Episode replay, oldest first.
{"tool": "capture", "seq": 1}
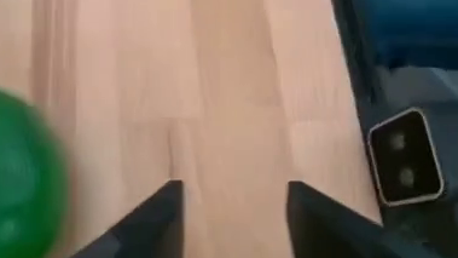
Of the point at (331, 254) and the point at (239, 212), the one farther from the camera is the point at (239, 212).
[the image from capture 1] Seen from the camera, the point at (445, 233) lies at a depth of 184 millimeters.
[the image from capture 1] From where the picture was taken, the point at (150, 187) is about 198 millimeters away.
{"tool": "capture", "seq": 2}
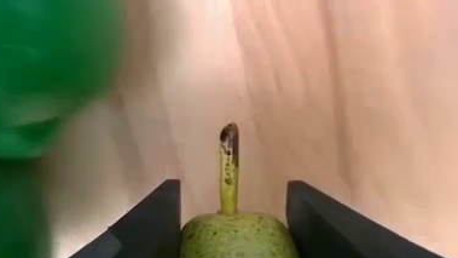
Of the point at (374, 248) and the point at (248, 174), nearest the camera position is the point at (374, 248).
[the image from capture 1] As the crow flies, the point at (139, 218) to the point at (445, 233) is 159 millimeters.
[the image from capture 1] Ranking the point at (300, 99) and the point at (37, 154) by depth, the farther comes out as the point at (300, 99).
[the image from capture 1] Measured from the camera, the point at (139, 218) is 79 millimeters away.
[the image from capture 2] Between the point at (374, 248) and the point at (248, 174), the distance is 59 millimeters.
